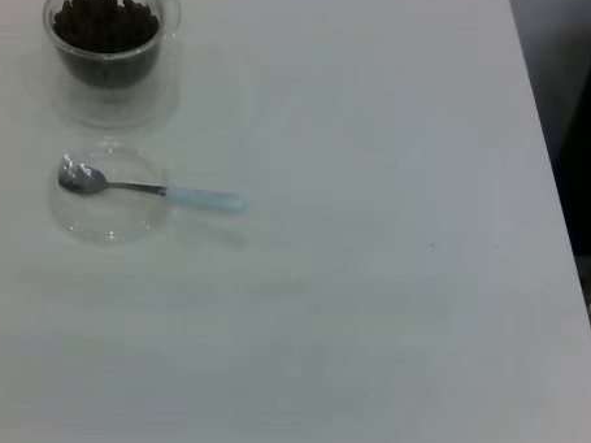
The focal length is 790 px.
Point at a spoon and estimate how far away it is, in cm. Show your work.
Location: (82, 179)
Opposite edges: (59, 170), (222, 210)
Size in pixels = √((222 - 59)² + (210 - 170)²) = 168 px
Real size ≈ 12.1 cm
Depth = focal length × real size / size in pixels = 790 × 12.1 / 168 = 56.9 cm
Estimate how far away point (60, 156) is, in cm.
57.6
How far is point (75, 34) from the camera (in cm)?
56.1
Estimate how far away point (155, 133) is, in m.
0.59
